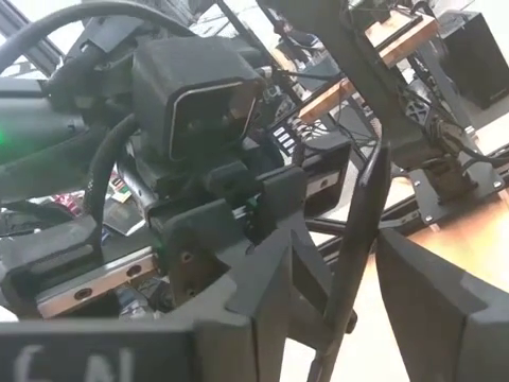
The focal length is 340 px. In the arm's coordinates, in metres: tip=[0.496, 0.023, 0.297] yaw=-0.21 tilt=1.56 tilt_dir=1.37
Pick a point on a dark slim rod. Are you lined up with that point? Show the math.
Dark slim rod: pixel (369, 181)
Going straight down, the gripper lands at: (345, 257)
Error right in the image ≈ 0.021 m
Error up in the image ≈ -0.002 m
Image right, in the arm's axes = (cos(yaw), sin(yaw)) = (cos(-0.21), sin(-0.21)) = (0.978, -0.208)
Image up, in the arm's axes = (-sin(yaw), cos(yaw)) = (0.208, 0.978)
Move = error right × image right + error up × image up = 0.021 × (0.978, -0.208) + (-0.002) × (0.208, 0.978) = (0.020, -0.006) m
New position = tip + move = (0.496, 0.023) + (0.020, -0.006) = (0.516, 0.017) m
Distance to move = √(0.020² + (-0.006)²) = 0.021 m
Lined up (within 0.02 m)? 0.021 ≥ 0.02, so no
